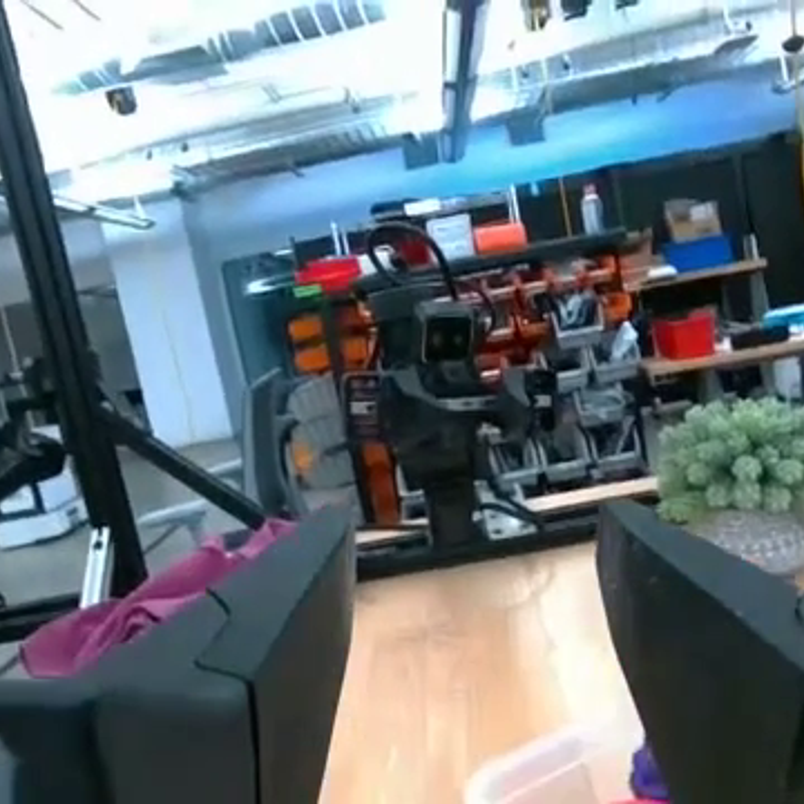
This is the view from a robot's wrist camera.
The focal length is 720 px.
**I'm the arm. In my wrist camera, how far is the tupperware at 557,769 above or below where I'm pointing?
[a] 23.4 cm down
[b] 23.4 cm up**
[a] 23.4 cm down

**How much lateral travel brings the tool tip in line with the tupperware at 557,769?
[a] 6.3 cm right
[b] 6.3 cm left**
[a] 6.3 cm right

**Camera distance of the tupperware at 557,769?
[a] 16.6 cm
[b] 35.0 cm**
[b] 35.0 cm

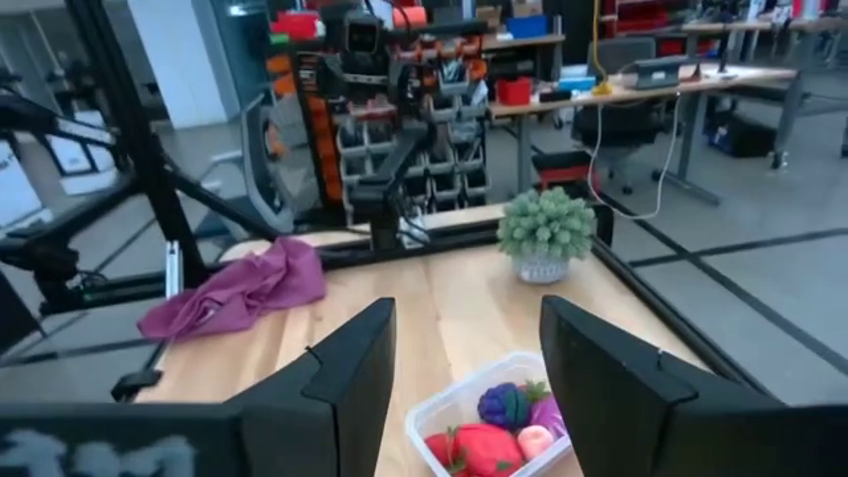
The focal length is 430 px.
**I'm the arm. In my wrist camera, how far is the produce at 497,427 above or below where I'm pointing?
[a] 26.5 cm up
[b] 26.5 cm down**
[b] 26.5 cm down

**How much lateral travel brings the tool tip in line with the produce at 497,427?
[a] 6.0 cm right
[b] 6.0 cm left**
[a] 6.0 cm right

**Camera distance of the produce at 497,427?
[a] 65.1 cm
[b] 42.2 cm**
[b] 42.2 cm

